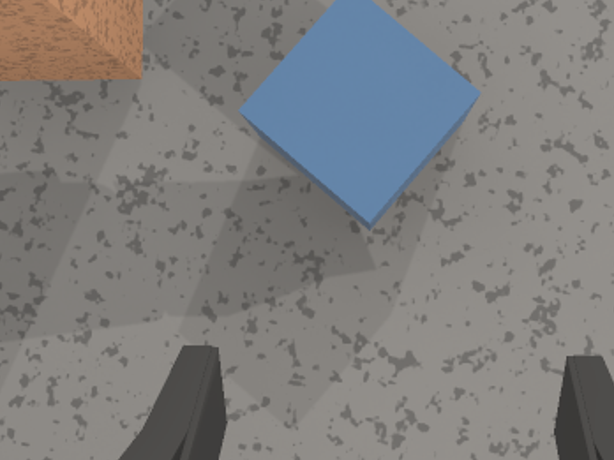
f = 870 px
Question: Is the cube at (360,106) left or right of the gripper, and by how much?
Answer: Left by 0.7 cm.

Question: I'm aiming for the surface at (337,249): left or right from here?
a: left
b: right
Answer: a: left

Question: What direction, left or right, puts the gripper in line with the surface at (524,459)?
a: left
b: right
Answer: b: right

